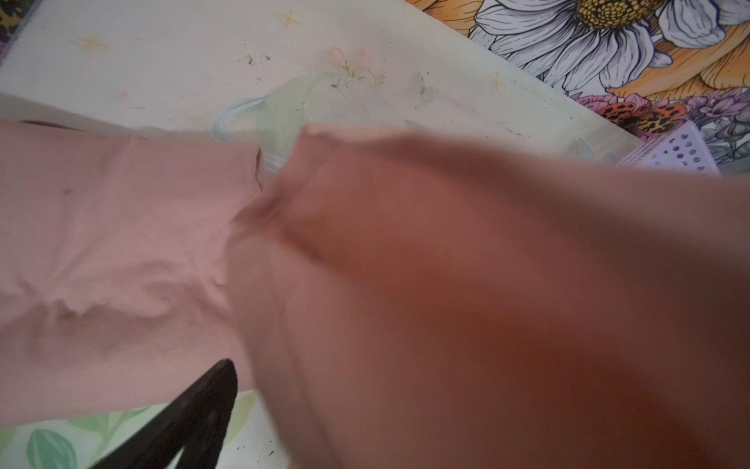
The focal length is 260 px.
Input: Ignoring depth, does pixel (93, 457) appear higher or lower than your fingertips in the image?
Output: Lower
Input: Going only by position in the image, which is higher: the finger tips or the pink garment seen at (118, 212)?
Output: The pink garment seen at (118, 212)
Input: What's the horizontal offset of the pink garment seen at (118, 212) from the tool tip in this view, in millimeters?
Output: Left 188 millimeters
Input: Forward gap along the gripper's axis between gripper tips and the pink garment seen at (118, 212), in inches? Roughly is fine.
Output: 5 inches
